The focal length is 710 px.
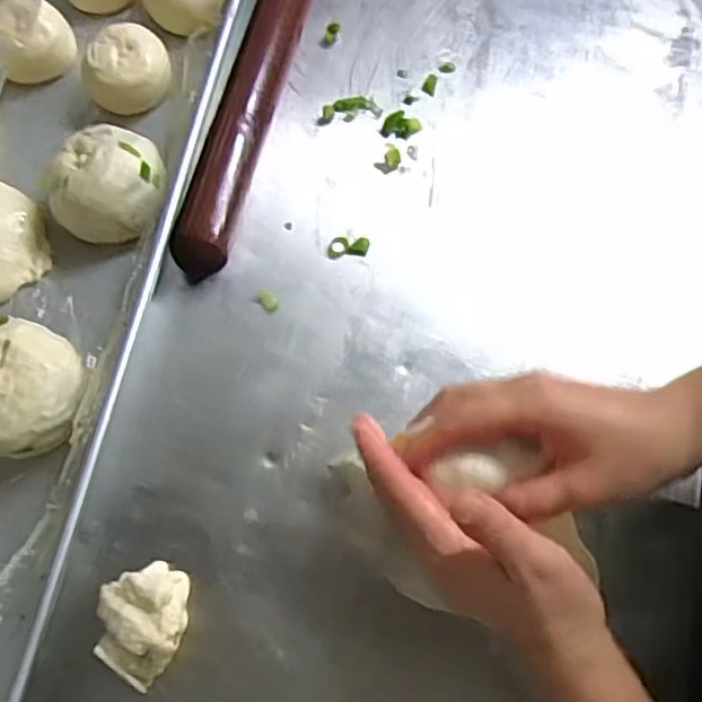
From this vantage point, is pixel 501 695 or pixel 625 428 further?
pixel 501 695

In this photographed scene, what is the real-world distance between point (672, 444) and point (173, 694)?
11.73 inches

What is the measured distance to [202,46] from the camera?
52.7cm

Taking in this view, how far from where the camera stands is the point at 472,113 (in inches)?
21.72

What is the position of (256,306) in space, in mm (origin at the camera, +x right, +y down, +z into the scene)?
(-63, -30, 475)

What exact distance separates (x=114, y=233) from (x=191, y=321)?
8.2 centimetres

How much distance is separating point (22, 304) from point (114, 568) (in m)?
0.187

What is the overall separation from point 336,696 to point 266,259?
279 millimetres

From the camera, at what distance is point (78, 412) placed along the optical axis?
0.417m

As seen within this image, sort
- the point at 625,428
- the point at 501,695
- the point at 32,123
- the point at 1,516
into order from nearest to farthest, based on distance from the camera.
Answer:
1. the point at 625,428
2. the point at 501,695
3. the point at 1,516
4. the point at 32,123

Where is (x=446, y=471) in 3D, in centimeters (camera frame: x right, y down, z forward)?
(4.9, 6.1, 36.3)

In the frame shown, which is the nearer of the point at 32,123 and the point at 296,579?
the point at 296,579

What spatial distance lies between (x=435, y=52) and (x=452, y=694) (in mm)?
462

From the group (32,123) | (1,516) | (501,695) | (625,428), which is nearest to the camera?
(625,428)

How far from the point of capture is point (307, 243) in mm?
503

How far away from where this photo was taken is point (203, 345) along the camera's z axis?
0.465 metres

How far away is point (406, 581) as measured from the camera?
1.356ft

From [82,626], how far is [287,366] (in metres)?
0.194

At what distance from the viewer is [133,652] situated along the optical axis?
380mm

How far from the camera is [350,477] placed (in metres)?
0.432

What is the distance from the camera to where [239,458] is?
1.439ft

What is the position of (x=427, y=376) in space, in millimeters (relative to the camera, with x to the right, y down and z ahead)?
(49, 16, 461)
